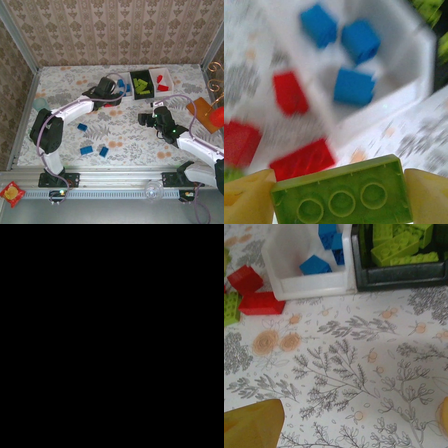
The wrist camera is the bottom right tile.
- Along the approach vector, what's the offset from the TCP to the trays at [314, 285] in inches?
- 7.3 in
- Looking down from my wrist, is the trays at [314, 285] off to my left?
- yes
